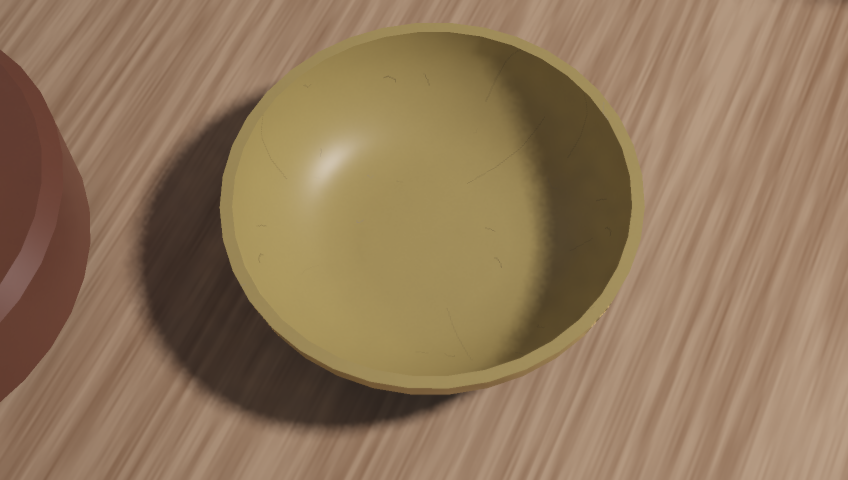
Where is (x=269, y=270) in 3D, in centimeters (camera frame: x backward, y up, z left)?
(-32.3, -0.7, 3.8)

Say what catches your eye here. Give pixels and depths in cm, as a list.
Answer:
- bowl [432,207]: 34.3 cm

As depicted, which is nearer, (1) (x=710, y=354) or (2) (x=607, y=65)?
(1) (x=710, y=354)

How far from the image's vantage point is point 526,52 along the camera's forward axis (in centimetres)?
33.6

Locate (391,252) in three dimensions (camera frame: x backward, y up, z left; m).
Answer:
(-0.336, -0.003, 0.008)

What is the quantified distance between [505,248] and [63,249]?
11.0 centimetres

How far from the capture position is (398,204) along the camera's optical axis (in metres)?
0.34

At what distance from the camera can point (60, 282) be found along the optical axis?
12.60 inches

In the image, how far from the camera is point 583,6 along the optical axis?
0.38 m

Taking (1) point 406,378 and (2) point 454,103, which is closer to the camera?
(1) point 406,378

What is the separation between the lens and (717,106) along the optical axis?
0.36 metres

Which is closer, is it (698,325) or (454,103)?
(698,325)

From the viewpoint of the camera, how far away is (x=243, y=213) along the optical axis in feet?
1.06

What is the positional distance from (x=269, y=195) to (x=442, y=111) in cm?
5.3

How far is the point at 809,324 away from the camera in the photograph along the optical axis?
1.078ft

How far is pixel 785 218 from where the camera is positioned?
34.3cm

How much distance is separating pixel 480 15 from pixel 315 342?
0.389 feet

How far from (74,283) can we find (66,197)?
0.077 ft
